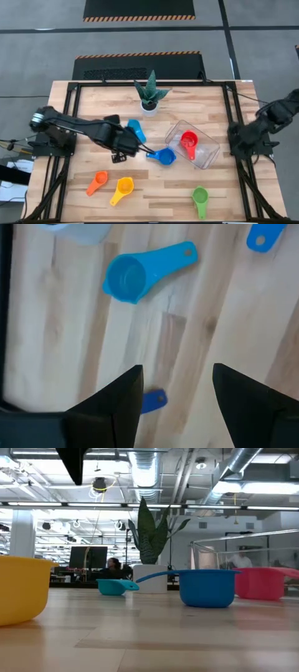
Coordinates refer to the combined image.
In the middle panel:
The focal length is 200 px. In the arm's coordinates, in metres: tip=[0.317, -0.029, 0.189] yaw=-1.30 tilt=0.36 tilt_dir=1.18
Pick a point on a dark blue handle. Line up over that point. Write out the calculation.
Dark blue handle: at (154, 400)
Going straight down, the gripper lands at: (204, 334)
Gap right in the picture ≈ -0.078 m
Gap up in the picture ≈ -0.110 m
Picture right, in the arm's axes = (cos(yaw), sin(yaw)) = (cos(-1.30), sin(-1.30)) = (0.267, -0.964)
Picture up, in the arm's axes = (-sin(yaw), cos(yaw)) = (0.964, 0.267)
Move = gap right × picture right + gap up × picture up = -0.078 × (0.267, -0.964) + (-0.110) × (0.964, 0.267) = (-0.127, 0.046) m
Target = tip + move = (0.317, -0.029) + (-0.127, 0.046) = (0.190, 0.017) m
Length of the move = √((-0.127)² + 0.046²) = 0.135 m
Already lined up (within 0.02 m)? 0.135 ≥ 0.02, so no
